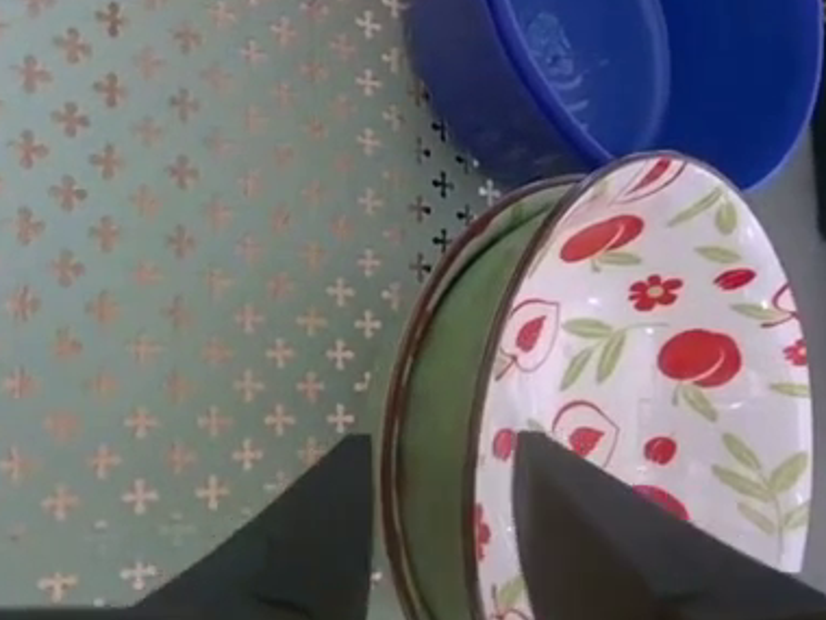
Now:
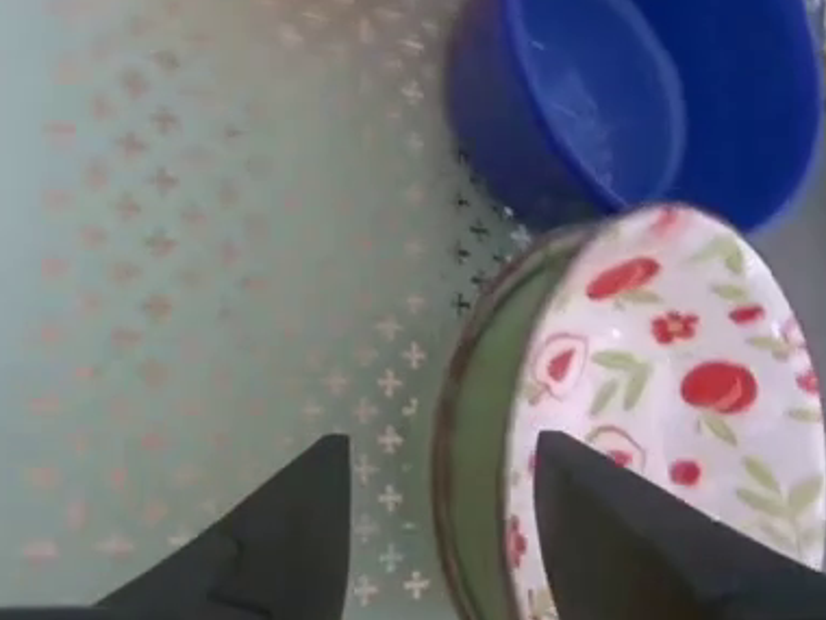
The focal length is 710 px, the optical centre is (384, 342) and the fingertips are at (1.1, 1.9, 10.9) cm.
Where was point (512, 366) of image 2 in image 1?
[480, 341]
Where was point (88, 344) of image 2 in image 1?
out of view
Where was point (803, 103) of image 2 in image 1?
[805, 52]
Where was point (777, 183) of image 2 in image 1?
[773, 138]
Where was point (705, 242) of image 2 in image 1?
[697, 199]
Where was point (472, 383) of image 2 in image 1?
[432, 358]
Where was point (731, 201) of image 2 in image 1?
[723, 155]
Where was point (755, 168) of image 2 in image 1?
[749, 121]
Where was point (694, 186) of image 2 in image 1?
[681, 138]
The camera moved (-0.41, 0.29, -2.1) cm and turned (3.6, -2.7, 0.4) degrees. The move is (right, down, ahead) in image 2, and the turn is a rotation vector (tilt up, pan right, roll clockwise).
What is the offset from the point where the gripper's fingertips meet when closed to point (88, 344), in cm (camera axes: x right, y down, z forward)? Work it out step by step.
Match in image 1: out of view, so can't triangulate
Depth ≈ 16.0 cm
Right of the camera = (x - centre x) × depth / focal length = (88 - 384) × 16.0 / 710 = -6.7 cm
Down from the camera = (y - centre y) × depth / focal length = (344 - 342) × 16.0 / 710 = 0.0 cm
From the fingertips = (right, down, depth) - fingertips = (-6.7, 0.0, 16.0) - (1.1, 1.9, 10.9) = (-7.8, -1.9, 5.1) cm
Between the fingers? no
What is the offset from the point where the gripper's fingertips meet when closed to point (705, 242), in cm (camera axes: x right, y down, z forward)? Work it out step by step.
Match in image 1: (697, 199)
Lens distortion: small
Corrected for the turn = (697, 199) rotated by (-3.6, 2.7, -0.4) degrees = (733, 240)
Shift in x = 733 - 705 = 28 px
Pixels from centre = 733 - 384 = 349 px
Depth = (focal length × move right - pixels from centre × move ahead) / shift = (710 × (-0.41) - 349 × (-2.1)) / 28 = (-291.1 - (-732.9)) / 28 = 441.8 / 28 = 15.8 cm
Right of the camera = (x - centre x) × depth / focal length = (705 - 384) × 15.8 / 710 = 7.1 cm
Down from the camera = (y - centre y) × depth / focal length = (242 - 342) × 15.8 / 710 = -2.2 cm
From the fingertips = (right, down, depth) - fingertips = (7.1, -2.2, 15.8) - (1.1, 1.9, 10.9) = (6.0, -4.1, 4.9) cm
Between the fingers? no
